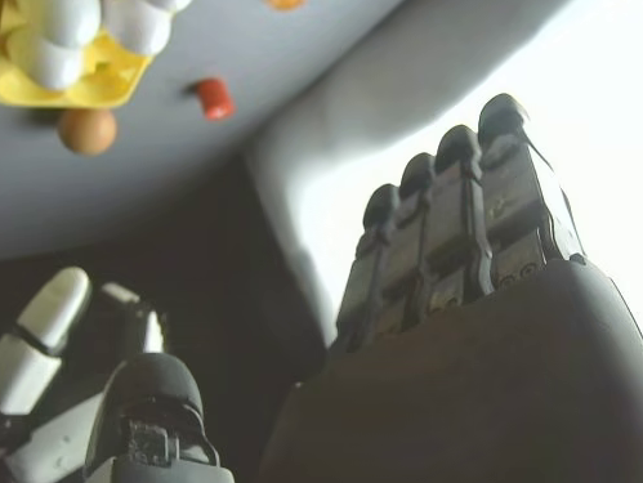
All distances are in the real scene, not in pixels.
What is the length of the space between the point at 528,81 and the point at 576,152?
0.099 metres

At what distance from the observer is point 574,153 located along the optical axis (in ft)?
1.388

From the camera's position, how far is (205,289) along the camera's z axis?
0.853m

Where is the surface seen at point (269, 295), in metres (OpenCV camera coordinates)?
(-0.090, 0.097, 0.761)

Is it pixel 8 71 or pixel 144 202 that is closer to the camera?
pixel 8 71

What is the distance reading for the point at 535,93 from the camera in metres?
0.455

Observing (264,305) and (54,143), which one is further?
(264,305)

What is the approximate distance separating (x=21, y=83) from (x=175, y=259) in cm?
57.1

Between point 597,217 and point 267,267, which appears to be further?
point 267,267

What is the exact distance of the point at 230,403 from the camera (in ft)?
2.551

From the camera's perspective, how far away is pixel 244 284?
809mm

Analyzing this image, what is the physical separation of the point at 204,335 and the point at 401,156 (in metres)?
0.515

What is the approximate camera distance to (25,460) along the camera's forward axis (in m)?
0.254

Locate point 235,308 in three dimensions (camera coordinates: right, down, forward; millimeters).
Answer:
(-162, 128, 823)

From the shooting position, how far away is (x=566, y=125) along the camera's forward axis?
0.430m

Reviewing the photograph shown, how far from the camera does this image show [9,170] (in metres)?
0.423

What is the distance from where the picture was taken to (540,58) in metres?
0.451

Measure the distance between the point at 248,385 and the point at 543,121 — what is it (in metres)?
0.631

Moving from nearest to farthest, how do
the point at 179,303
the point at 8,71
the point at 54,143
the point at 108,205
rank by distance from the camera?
the point at 8,71 < the point at 54,143 < the point at 108,205 < the point at 179,303

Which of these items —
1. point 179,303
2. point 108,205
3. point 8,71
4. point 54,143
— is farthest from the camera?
point 179,303

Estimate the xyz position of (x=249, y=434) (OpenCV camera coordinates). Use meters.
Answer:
(-0.128, 0.344, 0.752)

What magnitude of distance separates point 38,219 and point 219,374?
40.6 centimetres

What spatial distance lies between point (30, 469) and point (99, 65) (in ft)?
0.894
